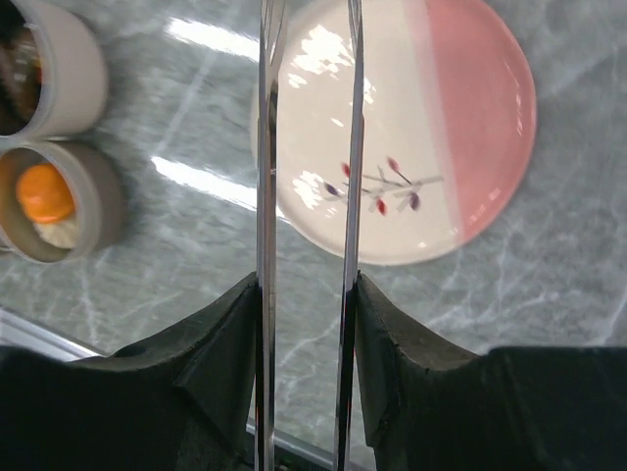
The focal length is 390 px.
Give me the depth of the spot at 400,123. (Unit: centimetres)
28.9
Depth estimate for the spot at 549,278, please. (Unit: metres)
0.297
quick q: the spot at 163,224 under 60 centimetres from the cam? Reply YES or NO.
YES.
